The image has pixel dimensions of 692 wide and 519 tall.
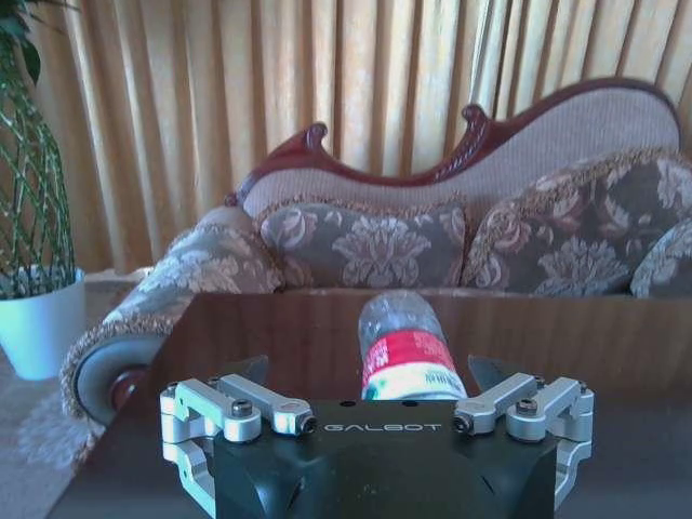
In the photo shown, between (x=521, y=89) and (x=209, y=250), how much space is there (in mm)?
1684

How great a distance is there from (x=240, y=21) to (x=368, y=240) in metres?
1.214

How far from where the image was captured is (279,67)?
6.270ft

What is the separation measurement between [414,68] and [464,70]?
0.227 metres

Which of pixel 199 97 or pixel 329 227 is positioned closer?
pixel 329 227

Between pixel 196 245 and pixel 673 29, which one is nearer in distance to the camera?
pixel 196 245

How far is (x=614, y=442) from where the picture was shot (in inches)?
10.87

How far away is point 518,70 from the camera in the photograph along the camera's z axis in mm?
1982

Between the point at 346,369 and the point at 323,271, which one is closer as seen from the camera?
the point at 346,369

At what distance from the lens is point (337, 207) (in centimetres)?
137.9

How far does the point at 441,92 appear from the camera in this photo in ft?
6.386

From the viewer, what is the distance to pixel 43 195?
142.3 cm

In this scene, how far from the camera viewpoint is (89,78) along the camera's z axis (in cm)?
186.9

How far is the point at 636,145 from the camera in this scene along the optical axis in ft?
4.798

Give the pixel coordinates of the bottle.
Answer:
(406, 350)

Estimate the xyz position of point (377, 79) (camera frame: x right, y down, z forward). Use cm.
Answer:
(13.8, -84.9, 193.8)

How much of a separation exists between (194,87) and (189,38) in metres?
0.198

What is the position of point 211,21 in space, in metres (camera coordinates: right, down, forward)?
(-0.591, -1.059, 1.831)
